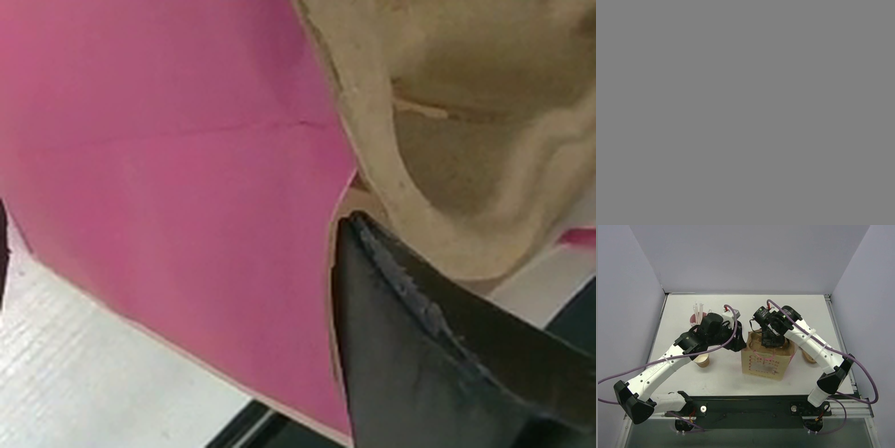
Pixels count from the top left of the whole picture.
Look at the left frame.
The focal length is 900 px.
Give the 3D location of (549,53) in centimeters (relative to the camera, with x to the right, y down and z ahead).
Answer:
(5.6, -3.8, 20.5)

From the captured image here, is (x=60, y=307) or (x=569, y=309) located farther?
(x=569, y=309)

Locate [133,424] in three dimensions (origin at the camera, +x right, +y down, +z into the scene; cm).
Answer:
(-7.4, 8.9, 40.7)

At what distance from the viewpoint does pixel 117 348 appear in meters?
0.40

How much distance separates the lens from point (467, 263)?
0.16 metres

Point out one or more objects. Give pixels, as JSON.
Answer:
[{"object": "pink side panel", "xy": [159, 138]}]

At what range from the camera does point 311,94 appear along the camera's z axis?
0.14 meters

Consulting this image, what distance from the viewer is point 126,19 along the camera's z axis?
0.549 ft

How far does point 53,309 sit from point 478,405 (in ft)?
1.09

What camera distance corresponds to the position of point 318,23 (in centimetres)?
12.8

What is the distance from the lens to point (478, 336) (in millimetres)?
94

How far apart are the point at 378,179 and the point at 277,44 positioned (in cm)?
2.5

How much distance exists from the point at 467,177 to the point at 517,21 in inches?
1.78

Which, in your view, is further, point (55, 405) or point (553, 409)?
point (55, 405)

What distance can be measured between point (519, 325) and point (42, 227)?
24.8 cm

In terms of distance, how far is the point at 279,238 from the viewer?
0.16m

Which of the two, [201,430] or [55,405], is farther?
[201,430]

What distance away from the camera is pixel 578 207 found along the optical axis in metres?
0.18
